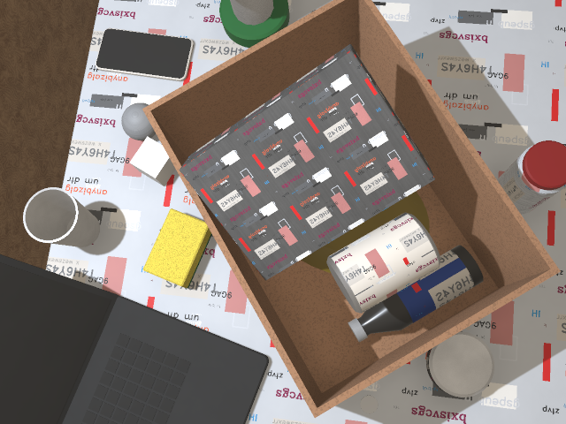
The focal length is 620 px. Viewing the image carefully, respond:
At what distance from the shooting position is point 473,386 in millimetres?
809

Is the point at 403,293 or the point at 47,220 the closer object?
the point at 403,293

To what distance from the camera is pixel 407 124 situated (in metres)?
0.847

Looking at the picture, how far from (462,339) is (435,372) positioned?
0.056 metres

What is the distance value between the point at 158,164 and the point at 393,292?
15.76 inches

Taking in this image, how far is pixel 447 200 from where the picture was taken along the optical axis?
0.864 m

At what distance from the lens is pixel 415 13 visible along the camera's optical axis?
3.172ft

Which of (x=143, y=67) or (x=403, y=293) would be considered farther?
(x=143, y=67)

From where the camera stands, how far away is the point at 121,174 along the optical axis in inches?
37.41

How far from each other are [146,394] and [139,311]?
11.6cm

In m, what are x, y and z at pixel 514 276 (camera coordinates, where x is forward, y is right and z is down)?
(0.774, 0.288, 0.080)

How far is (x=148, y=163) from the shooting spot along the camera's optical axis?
90.1cm

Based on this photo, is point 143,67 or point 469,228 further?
point 143,67

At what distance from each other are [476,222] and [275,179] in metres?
0.289

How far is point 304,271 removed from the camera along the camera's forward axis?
2.927 ft

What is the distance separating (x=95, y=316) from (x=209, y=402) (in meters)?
0.200

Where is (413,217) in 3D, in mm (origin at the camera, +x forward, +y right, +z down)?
(691, 145, 6)

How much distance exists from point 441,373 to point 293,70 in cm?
44.9

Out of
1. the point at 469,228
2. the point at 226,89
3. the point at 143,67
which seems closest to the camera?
the point at 226,89

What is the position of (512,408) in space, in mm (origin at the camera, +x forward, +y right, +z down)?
(832, 308, 264)

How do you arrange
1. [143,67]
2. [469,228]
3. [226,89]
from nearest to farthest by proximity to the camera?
[226,89] → [469,228] → [143,67]

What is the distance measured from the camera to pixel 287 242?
70.0 centimetres

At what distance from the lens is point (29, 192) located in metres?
1.150
